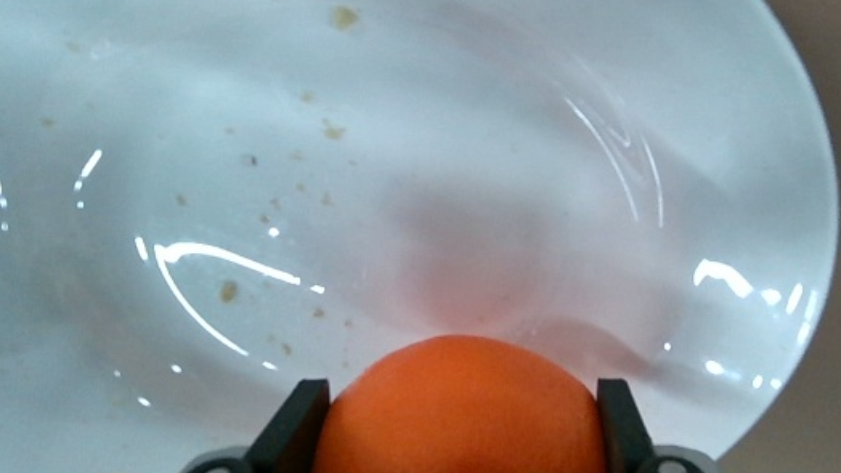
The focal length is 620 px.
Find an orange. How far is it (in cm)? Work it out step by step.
Location: (466, 443)
Edge pixels: (320, 441), (601, 441)
Size in pixels = 601 − 320 = 281 px
Real size ≈ 6.1 cm
Distance from the camera = focal length × real size ÷ size in pixels = 620 × 6.1 ÷ 281 = 13.5 cm
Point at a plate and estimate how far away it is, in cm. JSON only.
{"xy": [361, 71], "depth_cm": 14.2}
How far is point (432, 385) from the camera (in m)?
0.14
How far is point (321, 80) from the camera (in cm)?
14.6
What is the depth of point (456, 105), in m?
0.15
